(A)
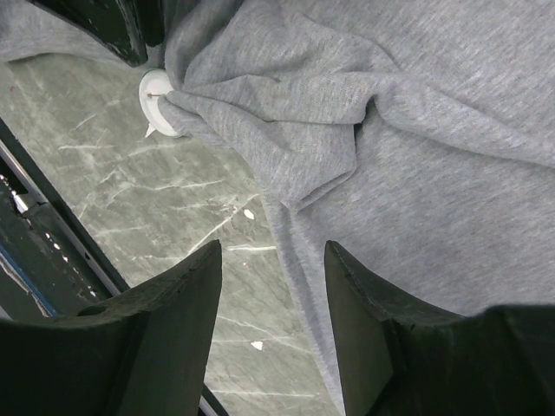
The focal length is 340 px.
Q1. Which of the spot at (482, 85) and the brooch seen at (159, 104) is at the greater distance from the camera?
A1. the brooch seen at (159, 104)

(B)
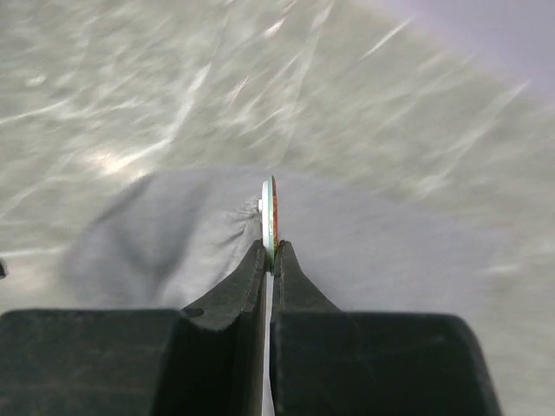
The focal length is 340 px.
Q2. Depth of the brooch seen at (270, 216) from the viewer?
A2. 133mm

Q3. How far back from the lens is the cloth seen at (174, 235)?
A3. 334mm

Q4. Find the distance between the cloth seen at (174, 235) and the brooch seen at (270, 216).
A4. 227mm

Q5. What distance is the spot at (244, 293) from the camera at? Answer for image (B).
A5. 89mm

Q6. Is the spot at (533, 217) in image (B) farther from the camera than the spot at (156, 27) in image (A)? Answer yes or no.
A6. yes

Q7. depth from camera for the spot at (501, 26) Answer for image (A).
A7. 158mm

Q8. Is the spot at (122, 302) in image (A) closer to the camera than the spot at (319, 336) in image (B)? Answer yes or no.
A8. no

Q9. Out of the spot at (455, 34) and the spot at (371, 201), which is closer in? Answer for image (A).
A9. the spot at (455, 34)

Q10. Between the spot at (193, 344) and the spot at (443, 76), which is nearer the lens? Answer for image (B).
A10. the spot at (193, 344)

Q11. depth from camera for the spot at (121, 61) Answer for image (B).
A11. 356mm

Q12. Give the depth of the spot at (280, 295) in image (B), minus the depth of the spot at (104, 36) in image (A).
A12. -81mm

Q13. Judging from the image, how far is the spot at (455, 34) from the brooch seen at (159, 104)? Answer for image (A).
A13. 169mm

